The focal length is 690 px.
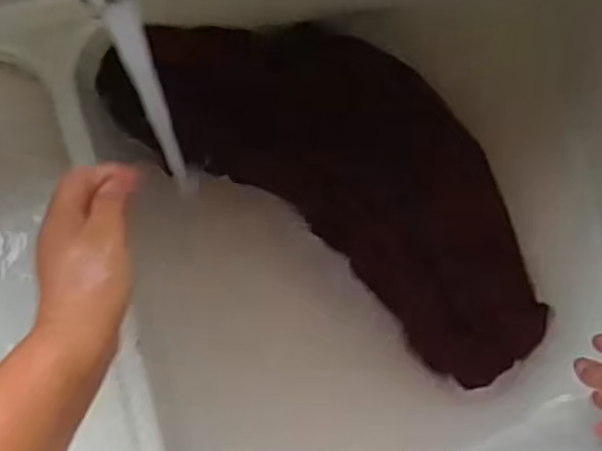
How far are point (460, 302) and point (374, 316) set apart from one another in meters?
0.079

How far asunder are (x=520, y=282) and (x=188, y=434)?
1.081ft

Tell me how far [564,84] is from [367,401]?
13.95 inches

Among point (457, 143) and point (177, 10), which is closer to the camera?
point (177, 10)

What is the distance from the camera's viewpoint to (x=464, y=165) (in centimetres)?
62.8

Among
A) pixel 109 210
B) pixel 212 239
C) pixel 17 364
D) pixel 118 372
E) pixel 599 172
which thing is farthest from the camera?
pixel 599 172

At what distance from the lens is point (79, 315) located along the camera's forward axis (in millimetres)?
356

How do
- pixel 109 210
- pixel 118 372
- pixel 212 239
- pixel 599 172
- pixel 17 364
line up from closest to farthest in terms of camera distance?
pixel 17 364 < pixel 109 210 < pixel 118 372 < pixel 212 239 < pixel 599 172

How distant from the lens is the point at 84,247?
379 mm

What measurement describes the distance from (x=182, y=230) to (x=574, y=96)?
1.286 feet

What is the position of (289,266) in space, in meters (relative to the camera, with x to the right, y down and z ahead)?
(-0.010, 0.037, 0.616)

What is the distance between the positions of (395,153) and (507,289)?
0.163 m

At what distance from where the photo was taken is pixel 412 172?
61.2 cm

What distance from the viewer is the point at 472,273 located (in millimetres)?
626

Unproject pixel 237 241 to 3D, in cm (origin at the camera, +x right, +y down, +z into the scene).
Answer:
(-5.6, 1.4, 60.7)

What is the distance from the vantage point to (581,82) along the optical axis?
0.653 metres

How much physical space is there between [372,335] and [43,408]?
354 mm

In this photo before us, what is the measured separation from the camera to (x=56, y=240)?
0.383 m

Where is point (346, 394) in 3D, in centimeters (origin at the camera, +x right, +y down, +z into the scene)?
(4.1, 15.3, 62.6)

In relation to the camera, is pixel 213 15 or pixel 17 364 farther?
pixel 213 15

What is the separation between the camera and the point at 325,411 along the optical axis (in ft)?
2.044

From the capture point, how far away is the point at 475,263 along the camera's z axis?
626mm

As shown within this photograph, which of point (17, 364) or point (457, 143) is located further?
point (457, 143)
